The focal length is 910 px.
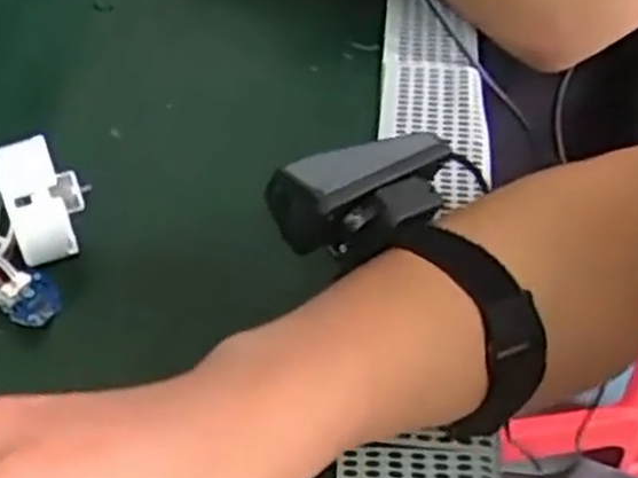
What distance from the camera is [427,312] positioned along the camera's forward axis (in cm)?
30.9

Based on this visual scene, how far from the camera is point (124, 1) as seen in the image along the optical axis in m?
0.526

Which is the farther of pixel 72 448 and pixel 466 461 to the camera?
pixel 466 461

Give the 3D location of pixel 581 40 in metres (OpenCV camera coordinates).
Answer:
(0.142, -0.107, 0.503)

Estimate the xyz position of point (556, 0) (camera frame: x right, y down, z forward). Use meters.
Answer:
(0.123, -0.124, 0.482)

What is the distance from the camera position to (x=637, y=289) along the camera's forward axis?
14.50 inches

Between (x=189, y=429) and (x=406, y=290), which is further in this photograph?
(x=406, y=290)

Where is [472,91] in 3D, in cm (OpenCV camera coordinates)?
(8.3, -8.0, 50.1)

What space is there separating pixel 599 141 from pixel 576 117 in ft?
0.074

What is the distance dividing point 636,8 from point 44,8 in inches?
12.82

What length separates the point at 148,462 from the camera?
0.233 metres

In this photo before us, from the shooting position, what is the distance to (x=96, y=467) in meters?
0.222

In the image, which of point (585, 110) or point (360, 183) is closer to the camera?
point (360, 183)

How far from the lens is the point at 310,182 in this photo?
324 millimetres

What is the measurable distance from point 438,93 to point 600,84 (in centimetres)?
17.5

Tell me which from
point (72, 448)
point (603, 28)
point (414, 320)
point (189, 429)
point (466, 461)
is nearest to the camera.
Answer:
point (72, 448)

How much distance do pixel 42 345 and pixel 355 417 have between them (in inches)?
6.65

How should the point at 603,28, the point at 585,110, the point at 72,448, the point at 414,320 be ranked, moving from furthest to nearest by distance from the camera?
the point at 585,110 → the point at 603,28 → the point at 414,320 → the point at 72,448

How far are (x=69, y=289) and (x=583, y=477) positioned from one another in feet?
1.052

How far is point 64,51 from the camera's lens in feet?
1.666

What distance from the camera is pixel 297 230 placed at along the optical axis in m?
0.338

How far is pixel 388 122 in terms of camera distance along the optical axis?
51.2 cm

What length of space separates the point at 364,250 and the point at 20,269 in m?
0.156
